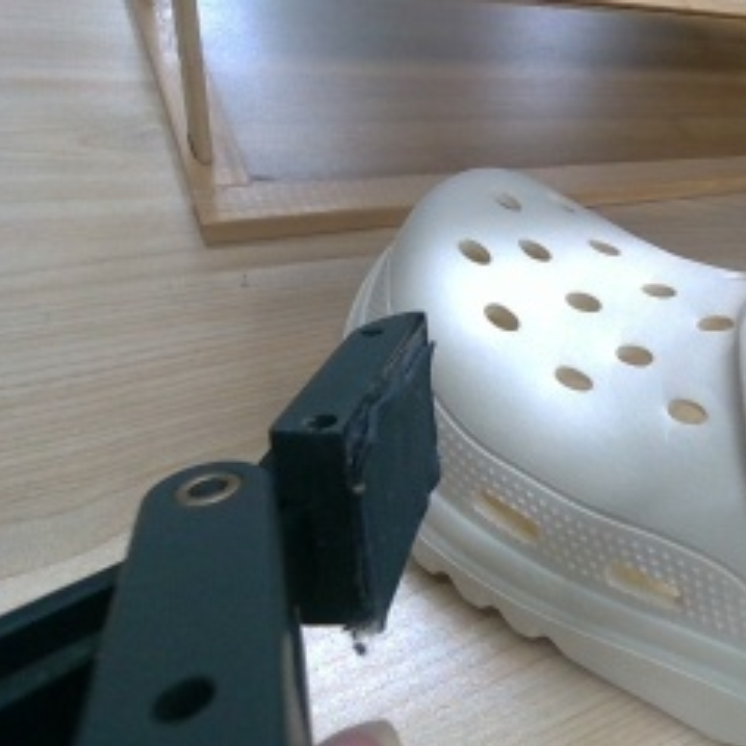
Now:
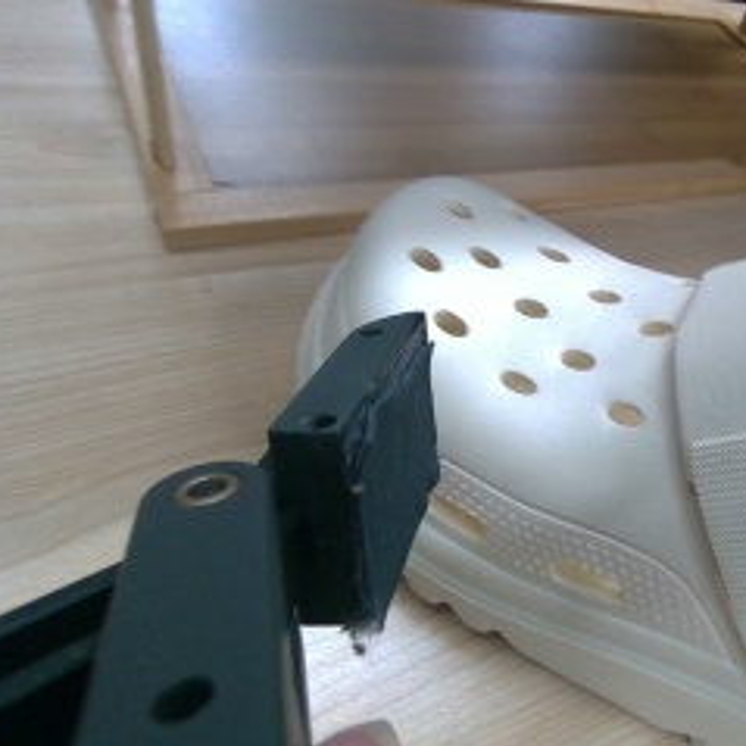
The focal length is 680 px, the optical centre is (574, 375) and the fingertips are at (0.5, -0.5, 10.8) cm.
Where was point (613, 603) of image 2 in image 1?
[671, 610]
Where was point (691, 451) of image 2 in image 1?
out of view
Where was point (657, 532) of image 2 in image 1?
[720, 535]
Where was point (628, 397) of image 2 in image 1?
[690, 394]
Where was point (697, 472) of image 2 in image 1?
out of view
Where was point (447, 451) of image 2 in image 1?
[500, 449]
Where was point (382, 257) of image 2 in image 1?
[429, 249]
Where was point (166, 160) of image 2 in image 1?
[204, 154]
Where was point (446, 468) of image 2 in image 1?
[498, 467]
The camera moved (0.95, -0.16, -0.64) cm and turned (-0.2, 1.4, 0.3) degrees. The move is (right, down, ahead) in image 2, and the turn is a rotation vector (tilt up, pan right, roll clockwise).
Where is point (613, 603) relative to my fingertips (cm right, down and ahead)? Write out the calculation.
Same point in image 1: (671, 610)
Lens distortion: small
Without the rotation = (671, 610) rotated by (0.2, -1.4, -0.3) degrees = (655, 606)
Disparity in x = 655 - 613 = 42 px
Pixels from centre = 655 - 574 = 81 px
Depth = (focal length · move right - pixels from centre · move ahead) / disparity = (680 · 0.95 - 81 · (-0.64)) / 42 = (646 - (-51.84)) / 42 = 697.84 / 42 = 16.6 cm
Right of the camera = (x - centre x) · depth / focal length = (613 - 574) · 16.6 / 680 = 1.0 cm
Down from the camera = (y - centre y) · depth / focal length = (603 - 375) · 16.6 / 680 = 5.6 cm
Offset = (right, down, depth) - fingertips = (1.0, 5.6, 16.6) - (0.5, -0.5, 10.8) = (0.5, 6.1, 5.8) cm
Would closing now pinch that exact spot? no
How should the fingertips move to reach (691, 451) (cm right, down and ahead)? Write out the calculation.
Same point in image 1: out of view, so can't triangulate
Depth by eye ≈ 14.4 cm
Right of the camera = (x - centre x) · depth / focal length = (691 - 574) · 14.4 / 680 = 2.5 cm
Down from the camera = (y - centre y) · depth / focal length = (451 - 375) · 14.4 / 680 = 1.6 cm
Offset = (right, down, depth) - fingertips = (2.5, 1.6, 14.4) - (0.5, -0.5, 10.8) = (2.0, 2.1, 3.6) cm
Would closing now pinch that exact spot? no
